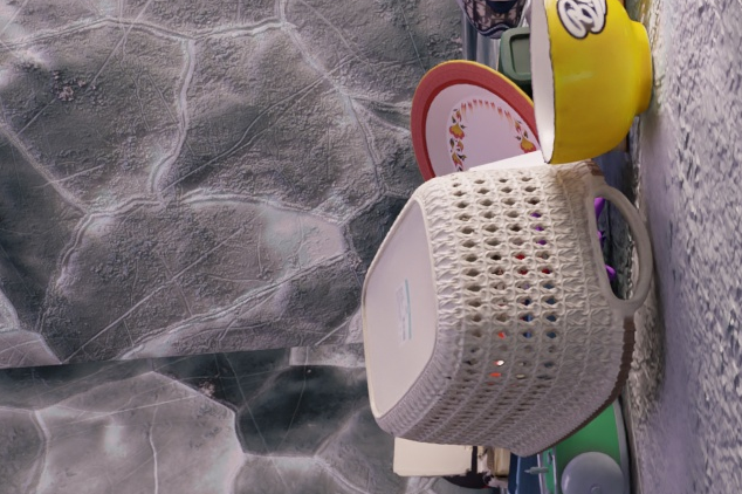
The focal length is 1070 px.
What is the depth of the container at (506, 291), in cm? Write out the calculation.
Edges: (514, 168), (515, 454)
Real size: about 20.5 cm
Size in pixels = sqrt((515 - 514)^2 + (454 - 168)^2) = 286 px
Depth = focal length * real size / size in pixels = 1070 * 20.5 / 286 = 76.7 cm
